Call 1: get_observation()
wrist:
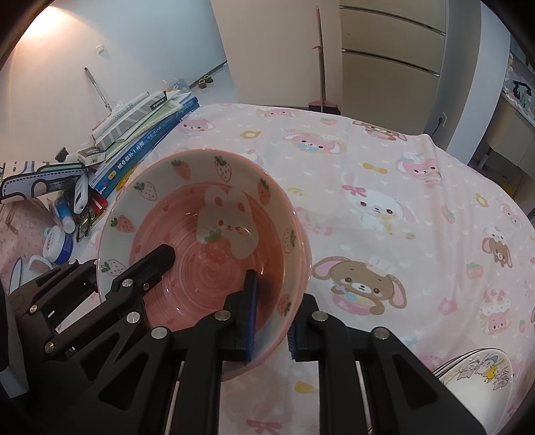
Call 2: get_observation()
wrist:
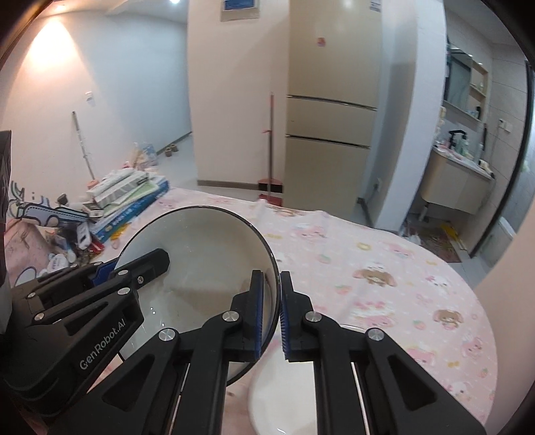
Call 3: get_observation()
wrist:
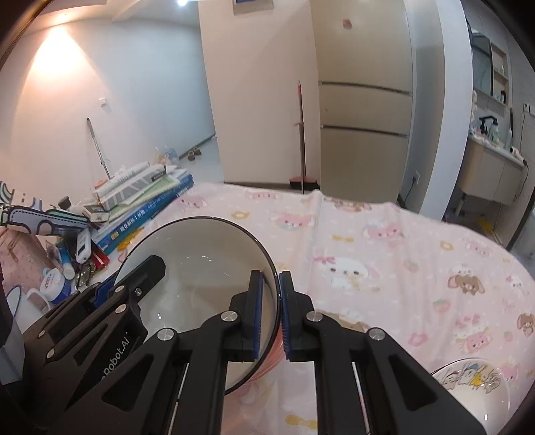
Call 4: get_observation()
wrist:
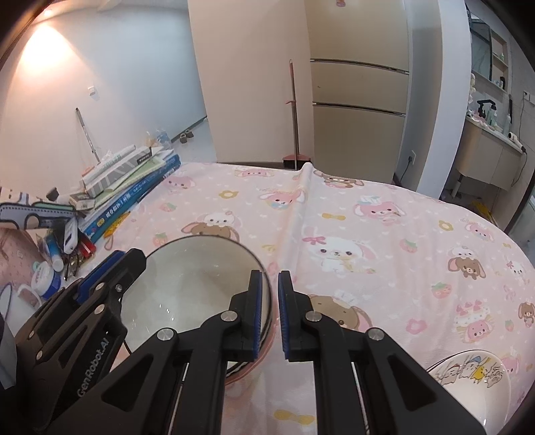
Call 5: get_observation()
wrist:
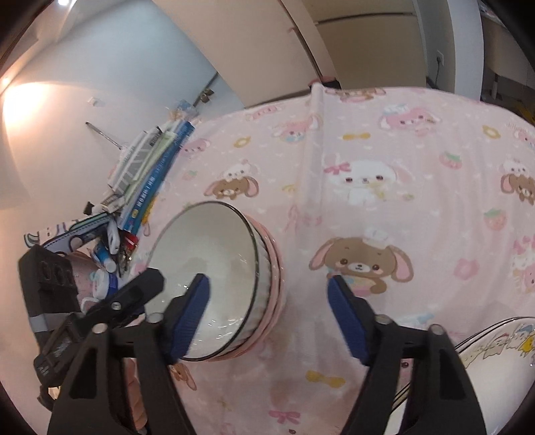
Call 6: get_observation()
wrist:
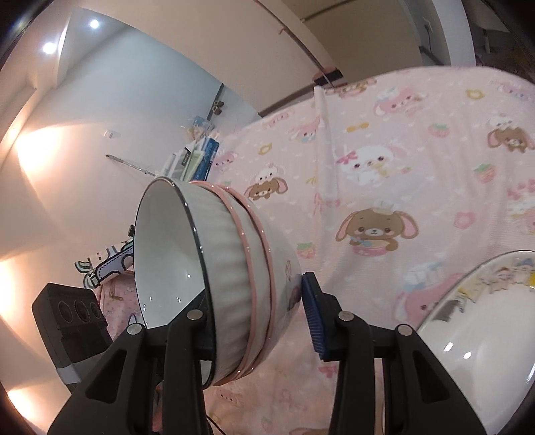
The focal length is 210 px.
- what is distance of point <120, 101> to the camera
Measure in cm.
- Around 174.7 centimeters
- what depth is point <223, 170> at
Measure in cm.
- Around 45.4 centimeters
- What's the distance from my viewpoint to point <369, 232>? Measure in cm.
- Around 20.3 centimeters
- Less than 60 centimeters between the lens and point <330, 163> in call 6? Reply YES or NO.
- YES
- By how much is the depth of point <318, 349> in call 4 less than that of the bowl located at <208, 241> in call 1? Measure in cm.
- 8.1 centimeters
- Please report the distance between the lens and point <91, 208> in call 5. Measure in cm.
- Around 42.4 centimeters
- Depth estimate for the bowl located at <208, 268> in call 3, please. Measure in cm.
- Around 14.3 centimeters
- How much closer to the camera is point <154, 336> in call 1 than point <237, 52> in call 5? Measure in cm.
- 108.2 centimeters
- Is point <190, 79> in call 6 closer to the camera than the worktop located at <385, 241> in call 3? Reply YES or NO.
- NO
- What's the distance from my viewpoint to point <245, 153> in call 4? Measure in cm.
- Around 176.9 centimeters
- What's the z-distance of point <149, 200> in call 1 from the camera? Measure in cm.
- Around 11.9 centimeters
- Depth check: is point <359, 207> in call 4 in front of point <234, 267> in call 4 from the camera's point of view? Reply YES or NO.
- NO
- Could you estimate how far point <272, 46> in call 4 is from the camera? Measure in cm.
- Around 105.7 centimeters
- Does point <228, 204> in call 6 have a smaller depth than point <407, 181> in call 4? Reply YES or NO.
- YES
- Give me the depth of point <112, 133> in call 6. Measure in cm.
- Around 171.6 centimeters
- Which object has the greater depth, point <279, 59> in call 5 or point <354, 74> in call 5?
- Point <279, 59> in call 5
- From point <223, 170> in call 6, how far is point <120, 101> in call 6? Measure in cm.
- Around 257.9 centimeters
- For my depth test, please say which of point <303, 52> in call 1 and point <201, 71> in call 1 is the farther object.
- Point <201, 71> in call 1
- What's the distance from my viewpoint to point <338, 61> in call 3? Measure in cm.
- Around 73.3 centimeters
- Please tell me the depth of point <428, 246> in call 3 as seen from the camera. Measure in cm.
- Around 26.7 centimeters
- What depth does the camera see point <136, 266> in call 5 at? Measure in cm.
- Around 32.5 centimeters
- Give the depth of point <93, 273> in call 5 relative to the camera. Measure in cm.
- Around 34.1 centimeters
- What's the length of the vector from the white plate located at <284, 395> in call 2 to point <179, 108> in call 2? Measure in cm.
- Around 389.9 centimeters
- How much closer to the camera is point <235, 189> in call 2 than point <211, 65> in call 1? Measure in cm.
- 61.6 centimeters
